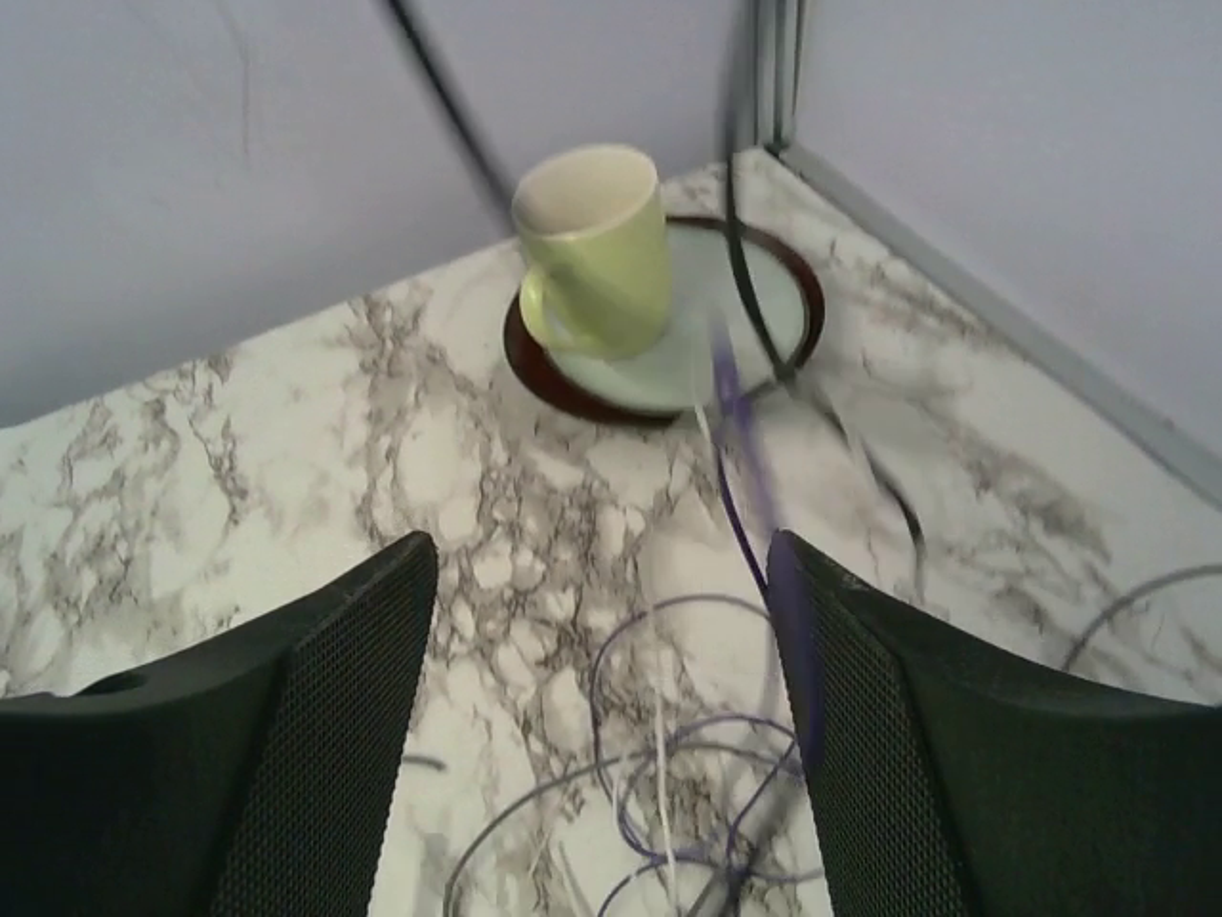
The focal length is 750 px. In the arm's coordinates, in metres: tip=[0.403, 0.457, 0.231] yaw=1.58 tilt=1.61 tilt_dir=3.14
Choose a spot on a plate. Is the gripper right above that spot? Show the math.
Plate: pixel (640, 379)
Where the gripper would land: (680, 852)
Error right in the image ≈ -0.006 m
Error up in the image ≈ 0.253 m
Image right, in the arm's axes = (cos(yaw), sin(yaw)) = (cos(1.58), sin(1.58)) = (-0.009, 1.000)
Image up, in the arm's axes = (-sin(yaw), cos(yaw)) = (-1.000, -0.009)
Move = error right × image right + error up × image up = -0.006 × (-0.009, 1.000) + 0.253 × (-1.000, -0.009) = (-0.253, -0.008) m
Target = tip + move = (0.403, 0.457) + (-0.253, -0.008) = (0.150, 0.449) m
Length of the move = √((-0.253)² + (-0.008)²) = 0.253 m
Lined up (within 0.02 m)? 0.253 ≥ 0.02, so no
